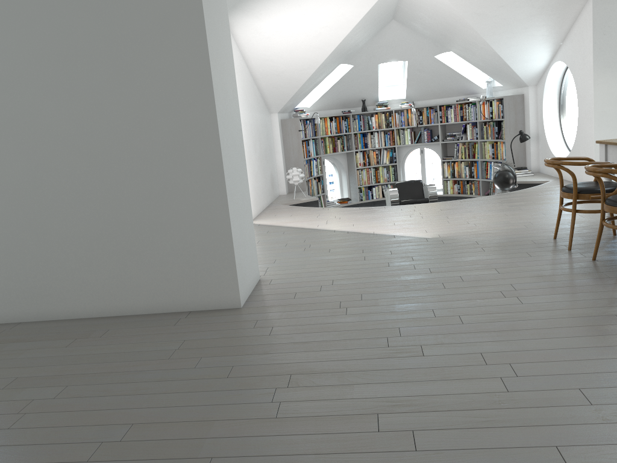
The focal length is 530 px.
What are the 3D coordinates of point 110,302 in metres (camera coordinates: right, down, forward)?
(-1.42, 0.62, 3.83)

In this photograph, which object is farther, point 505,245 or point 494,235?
point 494,235

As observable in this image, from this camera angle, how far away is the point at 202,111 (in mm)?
3528

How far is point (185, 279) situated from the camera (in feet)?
12.3

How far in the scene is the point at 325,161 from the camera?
105 ft

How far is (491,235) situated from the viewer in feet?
16.7

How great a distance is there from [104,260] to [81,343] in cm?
63

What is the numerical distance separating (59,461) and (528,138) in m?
8.55

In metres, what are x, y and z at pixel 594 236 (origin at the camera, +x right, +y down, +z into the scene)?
(2.51, 0.18, 4.69)

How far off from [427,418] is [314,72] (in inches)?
268

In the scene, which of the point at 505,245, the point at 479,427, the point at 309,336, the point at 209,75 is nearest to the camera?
the point at 479,427

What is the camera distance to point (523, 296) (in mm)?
3393

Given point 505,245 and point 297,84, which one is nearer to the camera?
point 505,245

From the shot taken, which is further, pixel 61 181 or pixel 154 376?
pixel 61 181

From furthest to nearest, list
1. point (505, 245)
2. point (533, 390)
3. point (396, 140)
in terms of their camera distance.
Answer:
point (396, 140) → point (505, 245) → point (533, 390)

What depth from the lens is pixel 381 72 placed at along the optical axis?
23836 millimetres

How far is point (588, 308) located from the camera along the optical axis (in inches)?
122

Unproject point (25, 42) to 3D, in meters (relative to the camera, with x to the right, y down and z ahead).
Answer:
(-1.89, -1.15, 3.56)

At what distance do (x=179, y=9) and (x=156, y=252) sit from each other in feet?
5.33

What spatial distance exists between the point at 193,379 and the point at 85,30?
2.37m

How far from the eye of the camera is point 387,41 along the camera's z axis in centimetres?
979

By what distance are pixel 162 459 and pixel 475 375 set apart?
4.62 ft

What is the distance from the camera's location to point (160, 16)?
11.3ft
